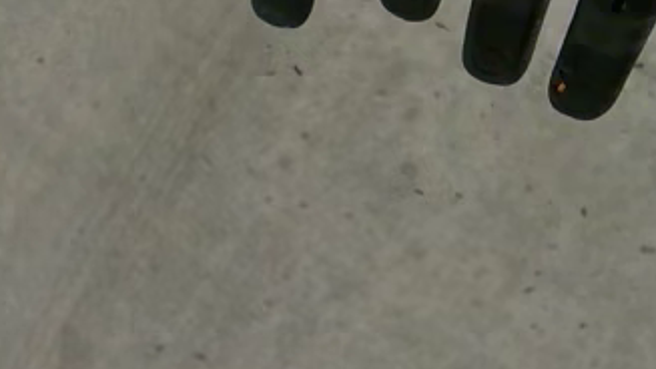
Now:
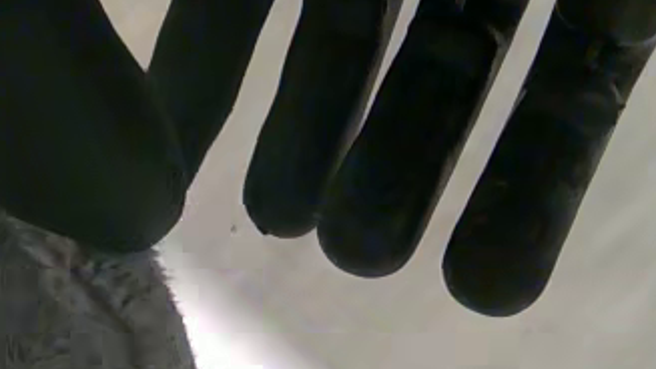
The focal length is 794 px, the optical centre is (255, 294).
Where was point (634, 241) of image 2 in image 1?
[321, 366]
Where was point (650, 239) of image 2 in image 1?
[332, 364]
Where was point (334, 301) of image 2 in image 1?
out of view
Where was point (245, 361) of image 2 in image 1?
out of view
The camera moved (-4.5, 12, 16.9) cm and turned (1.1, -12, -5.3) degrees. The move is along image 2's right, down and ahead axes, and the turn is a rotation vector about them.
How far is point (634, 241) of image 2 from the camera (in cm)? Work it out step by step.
In image 1: (321, 366)
Lens distortion: small
Without the rotation = (321, 366) rotated by (-1.1, 12, 5.3) degrees = (486, 399)
Parallax in y = 399 - 241 = 158 px
Pixels from centre = 399 - 294 = 105 px
Depth = (focal length × move down - pixels from centre × move ahead) / parallax = (794 × 12 - 105 × 16.9) / 158 = (9528 - 1774.5) / 158 = 7753.5 / 158 = 49.1 cm
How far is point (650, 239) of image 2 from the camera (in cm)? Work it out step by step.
In image 1: (332, 364)
Lens distortion: small
Without the rotation = (332, 364) rotated by (-1.1, 12, 5.3) degrees = (498, 398)
Parallax in y = 398 - 239 = 159 px
Pixels from centre = 398 - 294 = 104 px
Depth = (focal length × move down - pixels from centre × move ahead) / parallax = (794 × 12 - 104 × 16.9) / 159 = (9528 - 1757.6) / 159 = 7770.4 / 159 = 48.9 cm
